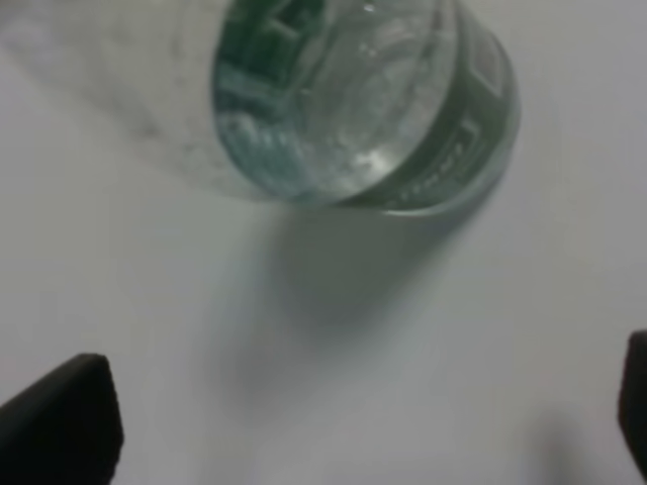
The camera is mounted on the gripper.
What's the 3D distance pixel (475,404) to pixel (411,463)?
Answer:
Around 0.029 metres, point to point.
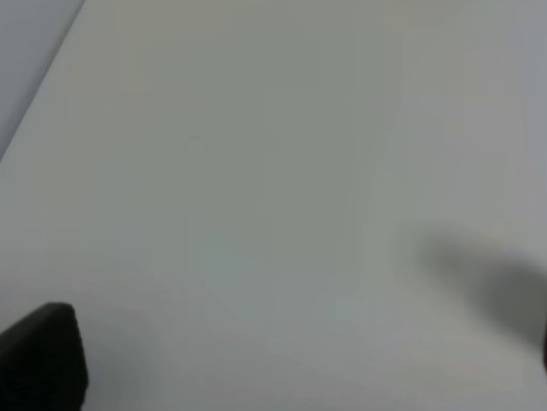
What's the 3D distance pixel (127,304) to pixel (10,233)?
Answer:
Around 0.112 metres, point to point.
